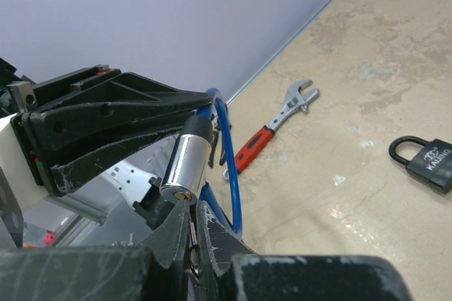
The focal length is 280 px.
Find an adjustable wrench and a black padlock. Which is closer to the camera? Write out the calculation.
Adjustable wrench: pixel (296, 101), depth ≈ 54.5 cm
Black padlock: pixel (438, 166), depth ≈ 33.2 cm
Depths: 33.2 < 54.5
Answer: black padlock
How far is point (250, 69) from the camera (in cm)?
73.8
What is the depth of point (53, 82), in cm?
19.1
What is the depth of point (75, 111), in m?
0.172
